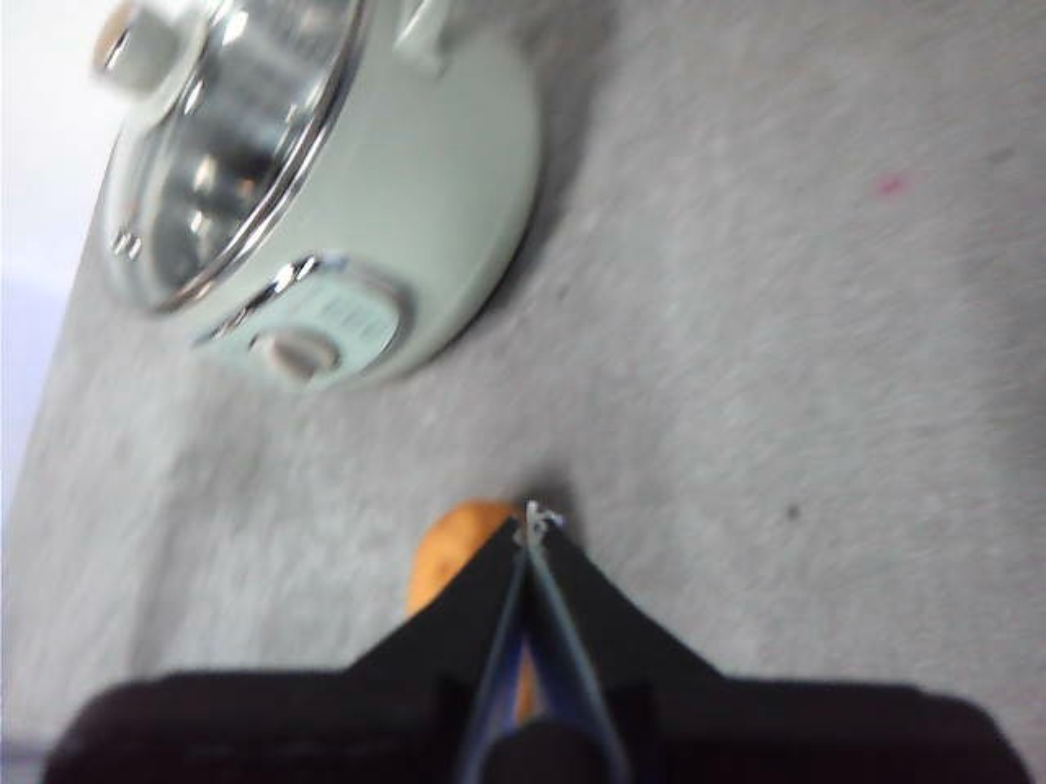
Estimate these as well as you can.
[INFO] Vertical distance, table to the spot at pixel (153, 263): 134 millimeters
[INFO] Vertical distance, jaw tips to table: 166 millimeters
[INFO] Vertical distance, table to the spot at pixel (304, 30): 113 millimeters
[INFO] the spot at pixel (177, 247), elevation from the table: 123 millimeters
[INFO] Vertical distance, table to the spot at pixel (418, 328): 45 millimeters
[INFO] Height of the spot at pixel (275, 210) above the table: 136 millimeters
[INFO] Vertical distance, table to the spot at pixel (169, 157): 146 millimeters
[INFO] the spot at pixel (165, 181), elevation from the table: 141 millimeters
